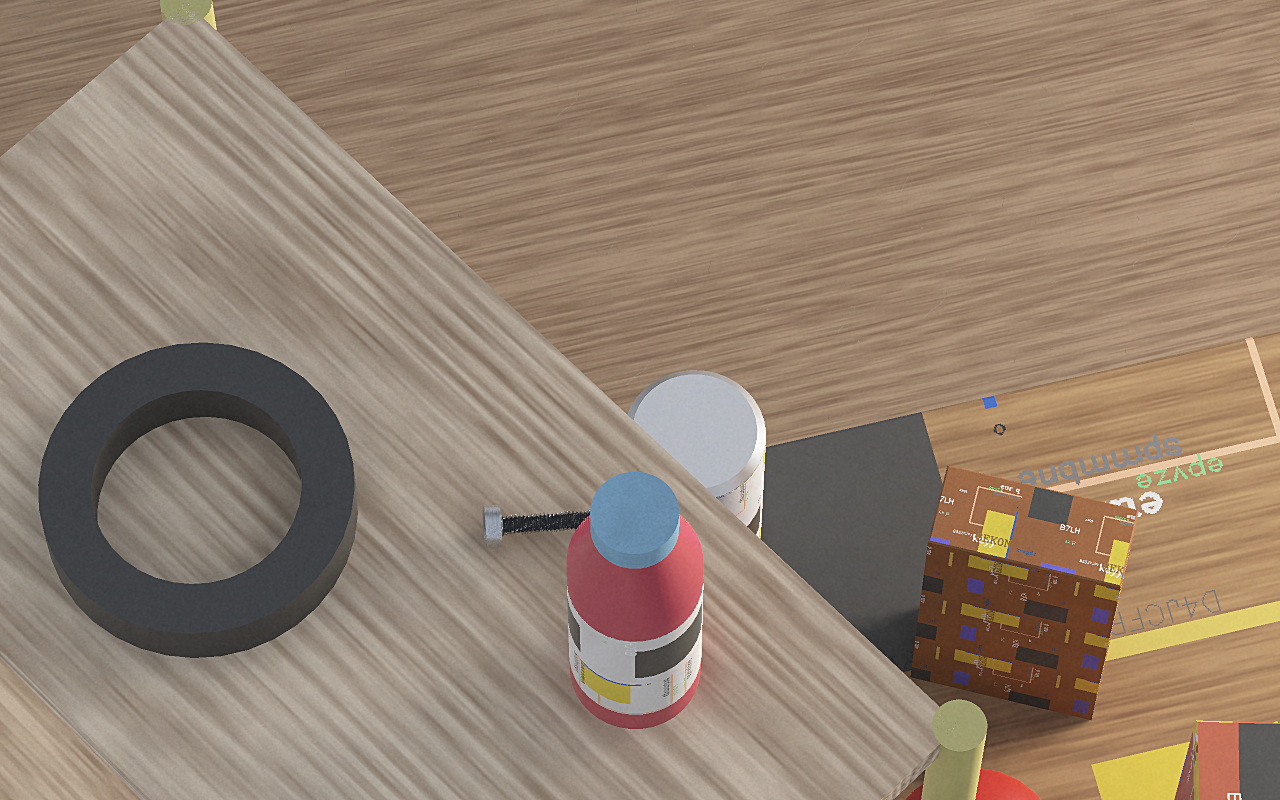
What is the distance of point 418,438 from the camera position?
6.350ft

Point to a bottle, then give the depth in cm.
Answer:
(635, 604), 179.0 cm

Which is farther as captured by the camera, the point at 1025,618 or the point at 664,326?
the point at 664,326

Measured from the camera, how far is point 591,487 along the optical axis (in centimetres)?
192.8

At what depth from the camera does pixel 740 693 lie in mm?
1895

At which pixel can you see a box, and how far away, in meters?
[1021,591], 2.391 meters

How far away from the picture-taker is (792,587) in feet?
6.271

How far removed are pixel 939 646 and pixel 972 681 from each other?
3.9 centimetres

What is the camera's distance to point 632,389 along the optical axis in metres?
3.283

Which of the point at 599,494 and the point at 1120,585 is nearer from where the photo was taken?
the point at 599,494

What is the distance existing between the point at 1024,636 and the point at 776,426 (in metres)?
0.845

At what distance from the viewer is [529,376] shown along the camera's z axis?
1.946 metres

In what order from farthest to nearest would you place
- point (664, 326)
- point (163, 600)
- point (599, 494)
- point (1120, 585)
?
point (664, 326)
point (1120, 585)
point (163, 600)
point (599, 494)

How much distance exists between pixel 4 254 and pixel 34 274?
1.4 cm

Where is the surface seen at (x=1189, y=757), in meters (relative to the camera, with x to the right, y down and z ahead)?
(0.245, 0.159, 2.347)

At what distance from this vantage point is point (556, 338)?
3.297m

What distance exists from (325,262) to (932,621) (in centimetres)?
56.9

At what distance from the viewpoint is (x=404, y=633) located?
1904 mm

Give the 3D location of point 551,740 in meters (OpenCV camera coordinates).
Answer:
(-0.032, 0.122, 1.887)
